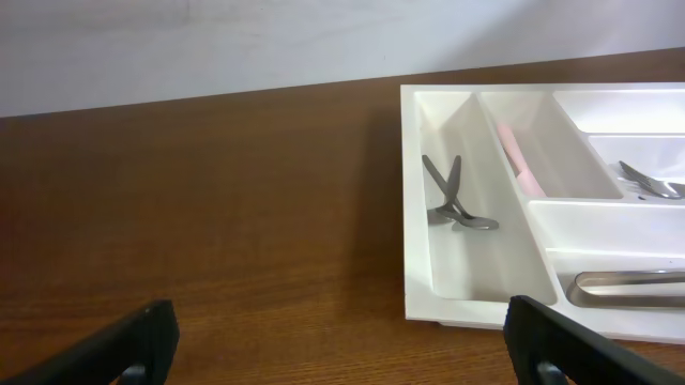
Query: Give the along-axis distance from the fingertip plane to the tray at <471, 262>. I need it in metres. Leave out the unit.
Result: 0.169
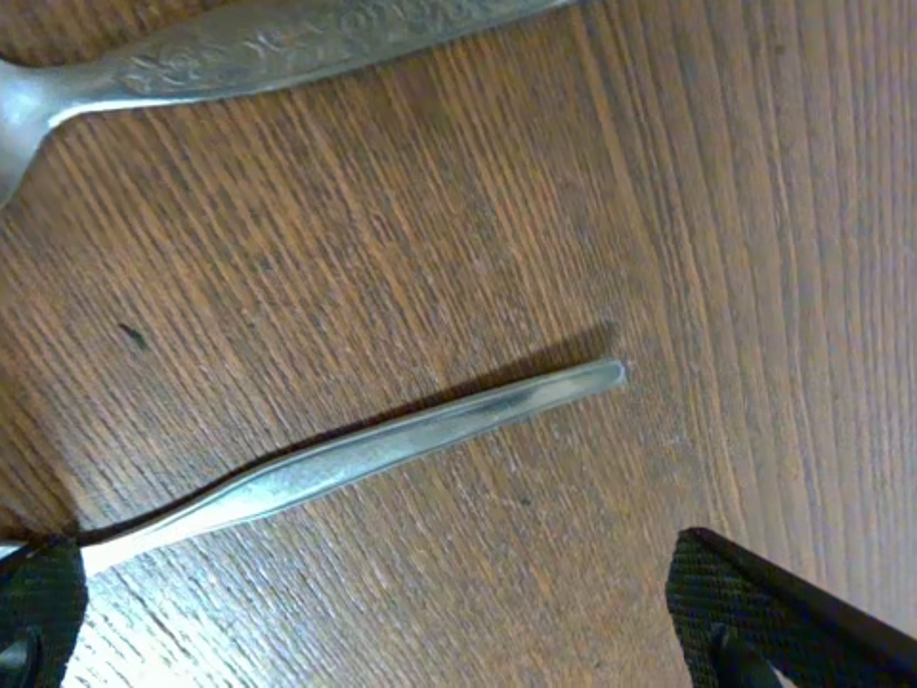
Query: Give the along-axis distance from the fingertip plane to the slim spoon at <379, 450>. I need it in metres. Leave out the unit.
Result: 0.020
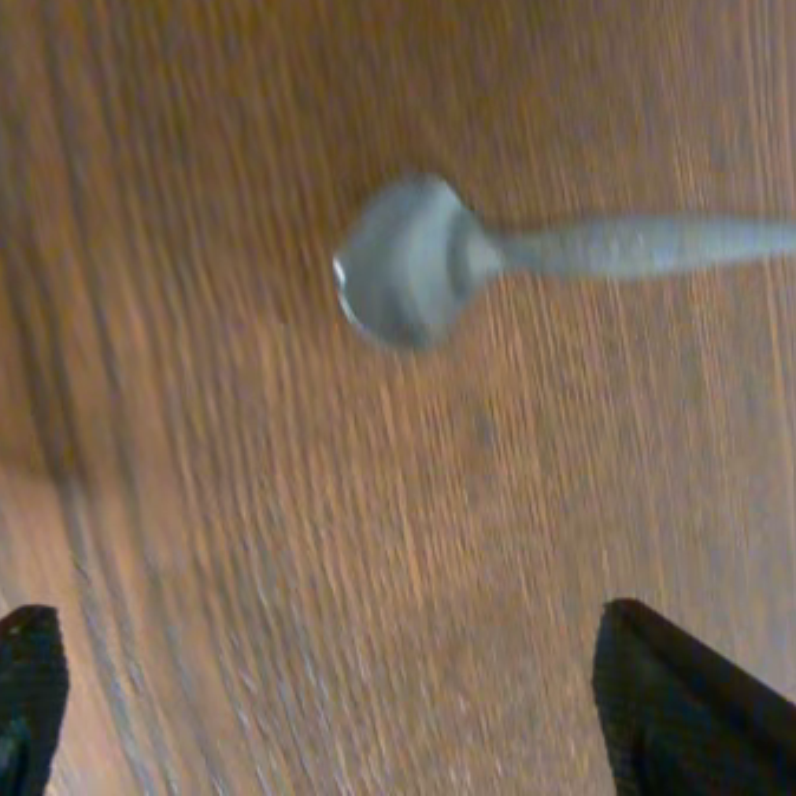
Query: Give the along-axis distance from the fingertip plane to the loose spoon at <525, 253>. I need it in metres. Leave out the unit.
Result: 0.070
